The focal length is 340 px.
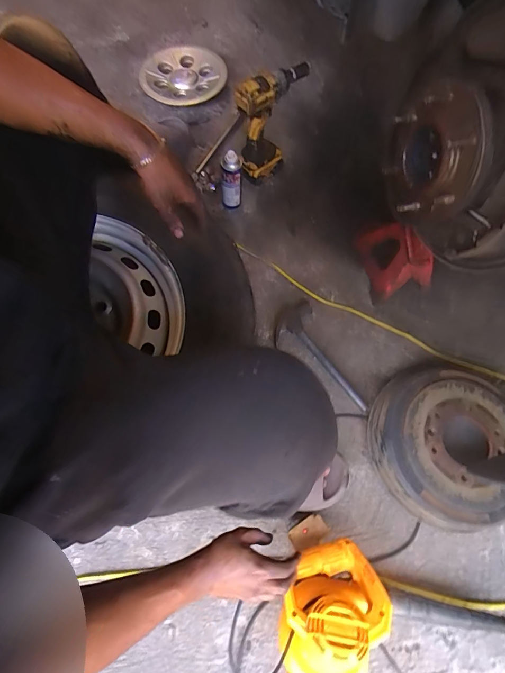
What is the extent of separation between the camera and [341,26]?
0.761 metres

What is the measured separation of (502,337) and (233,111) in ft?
3.320

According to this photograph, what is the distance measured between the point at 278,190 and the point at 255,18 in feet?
2.549

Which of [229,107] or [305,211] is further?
[229,107]

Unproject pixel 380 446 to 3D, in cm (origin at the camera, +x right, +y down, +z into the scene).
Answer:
(26.2, 22.5, 70.3)

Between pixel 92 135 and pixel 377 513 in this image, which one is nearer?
pixel 92 135

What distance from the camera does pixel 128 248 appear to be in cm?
67.8

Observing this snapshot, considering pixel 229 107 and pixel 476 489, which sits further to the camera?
pixel 229 107

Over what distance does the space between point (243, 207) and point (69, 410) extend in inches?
29.60

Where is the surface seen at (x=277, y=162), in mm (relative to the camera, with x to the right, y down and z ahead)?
(68, -471, 931)

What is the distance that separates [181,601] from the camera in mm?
434

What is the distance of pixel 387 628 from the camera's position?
1.760 ft

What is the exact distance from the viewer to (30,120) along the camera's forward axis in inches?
15.39

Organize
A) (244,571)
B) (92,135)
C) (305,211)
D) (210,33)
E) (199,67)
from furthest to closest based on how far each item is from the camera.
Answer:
1. (210,33)
2. (199,67)
3. (305,211)
4. (244,571)
5. (92,135)

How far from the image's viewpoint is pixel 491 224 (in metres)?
0.466

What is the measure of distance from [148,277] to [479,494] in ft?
2.458

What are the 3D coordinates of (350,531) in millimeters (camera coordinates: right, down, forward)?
(199, 395, 698)

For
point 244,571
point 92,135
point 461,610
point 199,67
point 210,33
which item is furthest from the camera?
point 210,33

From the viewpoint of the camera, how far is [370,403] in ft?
2.556

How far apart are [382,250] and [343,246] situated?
95mm

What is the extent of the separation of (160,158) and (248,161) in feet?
1.667

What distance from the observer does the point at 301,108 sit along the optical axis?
1.052 metres

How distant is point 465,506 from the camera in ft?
2.079
